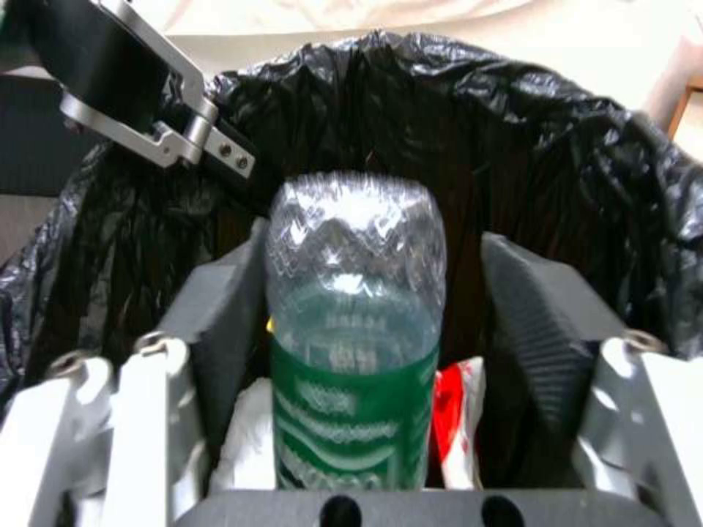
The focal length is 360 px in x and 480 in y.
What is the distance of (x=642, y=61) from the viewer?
575 mm

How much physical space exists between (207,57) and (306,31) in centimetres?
11.9

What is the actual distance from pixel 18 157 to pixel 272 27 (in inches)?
14.36

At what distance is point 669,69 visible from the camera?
1.917 feet

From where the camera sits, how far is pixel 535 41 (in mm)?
530

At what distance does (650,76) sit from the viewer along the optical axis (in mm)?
581

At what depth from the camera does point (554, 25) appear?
1.742 feet

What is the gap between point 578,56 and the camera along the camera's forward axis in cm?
55.7

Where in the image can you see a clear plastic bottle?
(355, 330)

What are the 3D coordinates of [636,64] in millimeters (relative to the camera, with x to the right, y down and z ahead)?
(465, -245, 574)

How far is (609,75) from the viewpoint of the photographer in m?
0.573

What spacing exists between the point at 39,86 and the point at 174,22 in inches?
7.83

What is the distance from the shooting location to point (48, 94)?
0.439 meters

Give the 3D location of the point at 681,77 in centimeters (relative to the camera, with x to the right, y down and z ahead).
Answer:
(55.7, -23.7, 59.6)

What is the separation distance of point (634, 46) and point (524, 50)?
0.202 meters
